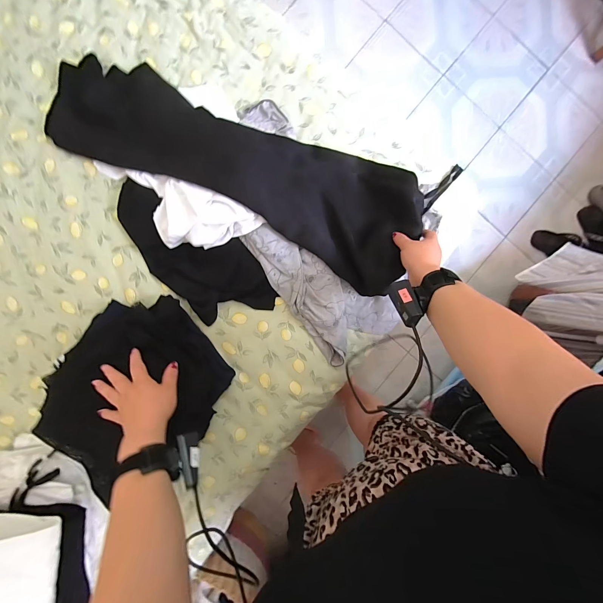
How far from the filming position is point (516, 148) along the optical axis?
1106 mm

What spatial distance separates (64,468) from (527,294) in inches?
54.84

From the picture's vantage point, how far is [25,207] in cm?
55.5

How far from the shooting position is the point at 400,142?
0.57m

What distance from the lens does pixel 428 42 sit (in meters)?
1.06

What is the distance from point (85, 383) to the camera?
1.632 ft

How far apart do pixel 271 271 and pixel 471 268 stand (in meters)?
0.93

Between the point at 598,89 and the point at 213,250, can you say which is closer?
the point at 213,250

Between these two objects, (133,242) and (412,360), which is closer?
(133,242)

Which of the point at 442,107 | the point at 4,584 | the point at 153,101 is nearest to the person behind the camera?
the point at 4,584

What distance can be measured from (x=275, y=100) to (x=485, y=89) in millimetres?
954

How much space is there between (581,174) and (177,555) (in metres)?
1.60

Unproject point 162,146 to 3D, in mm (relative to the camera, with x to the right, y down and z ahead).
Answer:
(-256, -285, 541)

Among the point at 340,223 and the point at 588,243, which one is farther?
the point at 588,243

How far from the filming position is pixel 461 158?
3.522 ft

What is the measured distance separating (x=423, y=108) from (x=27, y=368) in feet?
4.40

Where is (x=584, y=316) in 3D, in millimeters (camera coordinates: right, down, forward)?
(674, 36, 699)

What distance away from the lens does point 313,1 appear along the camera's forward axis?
3.398 feet

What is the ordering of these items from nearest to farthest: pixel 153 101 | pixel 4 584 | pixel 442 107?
1. pixel 4 584
2. pixel 153 101
3. pixel 442 107

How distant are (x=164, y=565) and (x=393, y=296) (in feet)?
1.36

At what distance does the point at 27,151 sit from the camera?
54.9cm

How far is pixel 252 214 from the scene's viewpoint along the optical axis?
20.11 inches

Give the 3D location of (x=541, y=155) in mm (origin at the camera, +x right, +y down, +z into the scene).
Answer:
(894, -545, 1092)
